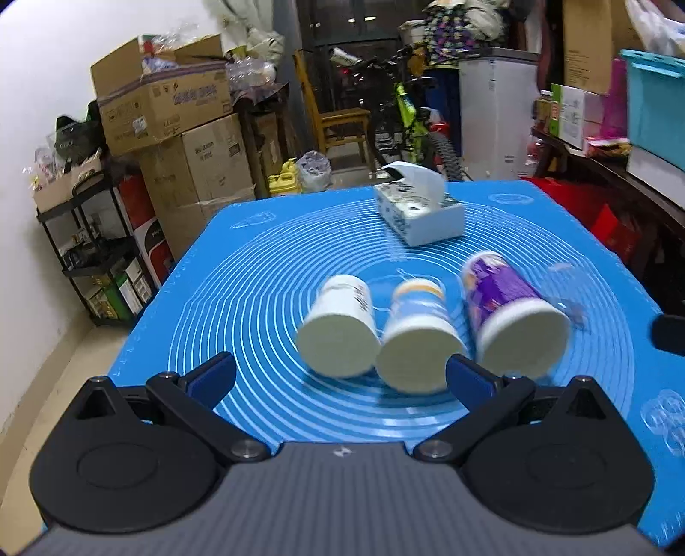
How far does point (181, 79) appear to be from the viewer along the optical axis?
2.605ft

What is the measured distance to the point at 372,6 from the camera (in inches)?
89.10

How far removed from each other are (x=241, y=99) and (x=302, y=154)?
0.96 meters

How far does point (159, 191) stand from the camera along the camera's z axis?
3.242 ft

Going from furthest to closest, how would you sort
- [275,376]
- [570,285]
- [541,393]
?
[570,285]
[275,376]
[541,393]

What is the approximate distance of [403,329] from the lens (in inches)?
8.58

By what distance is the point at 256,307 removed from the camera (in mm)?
364

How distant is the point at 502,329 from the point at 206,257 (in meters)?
0.44

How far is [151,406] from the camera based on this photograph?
3.16 inches

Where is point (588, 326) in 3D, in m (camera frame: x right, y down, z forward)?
(0.259, 0.049, 0.263)

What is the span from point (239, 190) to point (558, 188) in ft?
4.06

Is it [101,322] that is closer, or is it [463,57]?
[101,322]

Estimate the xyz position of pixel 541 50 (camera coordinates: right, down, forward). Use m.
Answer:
(0.815, -0.948, 0.865)

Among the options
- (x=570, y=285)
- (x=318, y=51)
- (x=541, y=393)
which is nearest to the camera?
(x=541, y=393)

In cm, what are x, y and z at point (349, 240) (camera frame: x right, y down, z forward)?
(0.7, -5.8, 46.5)

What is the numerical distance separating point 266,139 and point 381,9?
2174 millimetres

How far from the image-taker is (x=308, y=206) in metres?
0.59

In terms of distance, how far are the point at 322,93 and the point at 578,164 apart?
8.165 feet

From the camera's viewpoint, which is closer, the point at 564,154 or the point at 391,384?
the point at 391,384

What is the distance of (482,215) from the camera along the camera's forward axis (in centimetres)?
48.1

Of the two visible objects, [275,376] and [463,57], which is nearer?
[275,376]

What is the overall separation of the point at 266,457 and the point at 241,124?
142.8 centimetres

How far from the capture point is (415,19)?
2.28 meters
